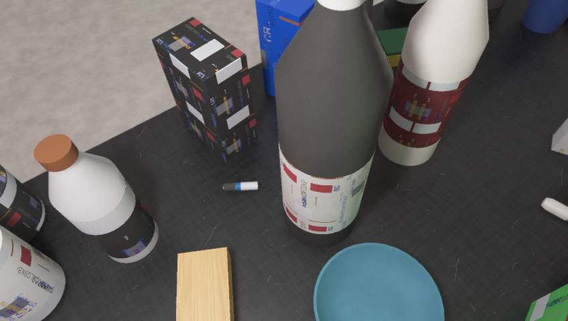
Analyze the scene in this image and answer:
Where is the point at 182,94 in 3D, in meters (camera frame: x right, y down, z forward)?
(-0.128, -0.083, 0.485)

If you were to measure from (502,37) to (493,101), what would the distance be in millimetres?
157

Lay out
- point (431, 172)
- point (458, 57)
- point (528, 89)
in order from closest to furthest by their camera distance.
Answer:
point (458, 57) → point (431, 172) → point (528, 89)

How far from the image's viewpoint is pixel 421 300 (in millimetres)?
404

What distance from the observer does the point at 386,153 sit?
518 mm

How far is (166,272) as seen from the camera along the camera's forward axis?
441 mm

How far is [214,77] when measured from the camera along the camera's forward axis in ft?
1.345

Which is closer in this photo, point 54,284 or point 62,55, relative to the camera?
point 54,284

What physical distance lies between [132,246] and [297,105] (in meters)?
0.271

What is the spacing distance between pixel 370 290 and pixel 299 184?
16.1 cm

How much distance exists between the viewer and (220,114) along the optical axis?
17.92 inches

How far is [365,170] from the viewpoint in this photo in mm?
340

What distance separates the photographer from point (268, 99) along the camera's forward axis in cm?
59.0

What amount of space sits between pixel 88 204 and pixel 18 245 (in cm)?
9.1

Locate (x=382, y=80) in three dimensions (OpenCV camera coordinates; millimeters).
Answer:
(67, -55, 263)

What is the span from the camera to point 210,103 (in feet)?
1.417

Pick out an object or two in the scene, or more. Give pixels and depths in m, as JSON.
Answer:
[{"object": "box", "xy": [209, 85], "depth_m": 0.413}, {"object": "battery", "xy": [240, 186], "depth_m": 0.492}, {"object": "bottle", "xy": [96, 199], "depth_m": 0.346}]

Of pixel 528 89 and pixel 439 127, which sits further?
pixel 528 89
